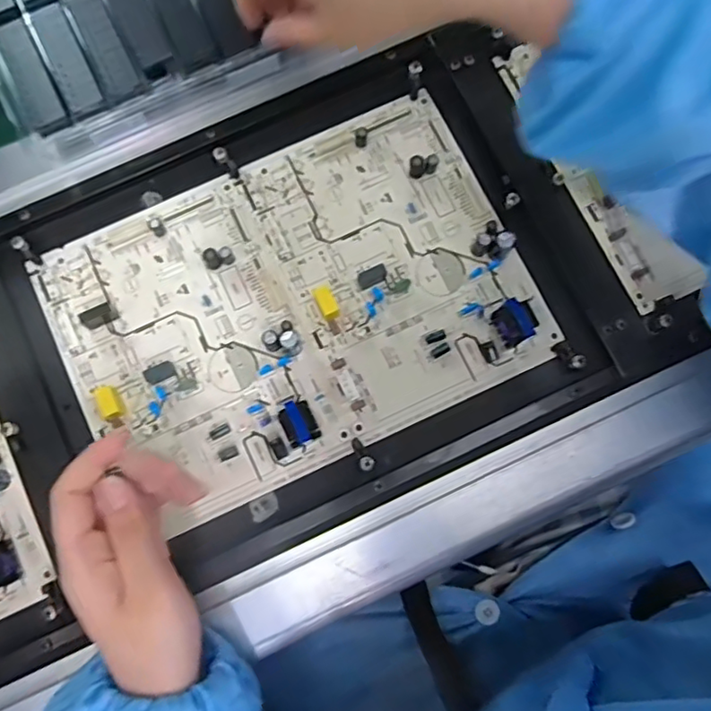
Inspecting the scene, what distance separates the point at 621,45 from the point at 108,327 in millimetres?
308

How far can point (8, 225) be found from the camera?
37.2 centimetres

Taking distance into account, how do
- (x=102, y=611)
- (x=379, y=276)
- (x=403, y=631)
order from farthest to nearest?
(x=403, y=631) → (x=379, y=276) → (x=102, y=611)

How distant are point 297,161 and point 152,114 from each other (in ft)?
0.31

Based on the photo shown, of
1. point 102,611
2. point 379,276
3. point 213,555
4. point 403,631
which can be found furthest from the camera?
point 403,631

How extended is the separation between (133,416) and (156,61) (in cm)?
21.9

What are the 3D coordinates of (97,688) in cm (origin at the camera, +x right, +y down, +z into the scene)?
(-12.1, 15.6, 26.5)

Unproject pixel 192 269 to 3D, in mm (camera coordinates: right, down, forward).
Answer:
(-106, -56, 381)

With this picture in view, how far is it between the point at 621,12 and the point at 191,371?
0.28 meters

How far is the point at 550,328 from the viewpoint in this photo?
0.38m

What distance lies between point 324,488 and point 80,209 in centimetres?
24.1

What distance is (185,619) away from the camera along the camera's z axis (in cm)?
27.5

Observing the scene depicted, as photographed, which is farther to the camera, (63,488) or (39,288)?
(39,288)

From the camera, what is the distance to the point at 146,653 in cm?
25.8

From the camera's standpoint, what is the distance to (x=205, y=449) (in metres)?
0.36

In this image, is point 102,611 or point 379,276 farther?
point 379,276

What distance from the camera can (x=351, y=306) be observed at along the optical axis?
14.94 inches

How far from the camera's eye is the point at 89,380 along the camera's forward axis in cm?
36.3

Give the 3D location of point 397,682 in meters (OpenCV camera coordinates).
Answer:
(0.032, 0.251, 0.445)

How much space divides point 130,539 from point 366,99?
314mm

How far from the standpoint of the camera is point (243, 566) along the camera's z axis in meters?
0.34

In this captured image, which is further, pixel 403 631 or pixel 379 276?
pixel 403 631

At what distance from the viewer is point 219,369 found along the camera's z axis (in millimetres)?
368
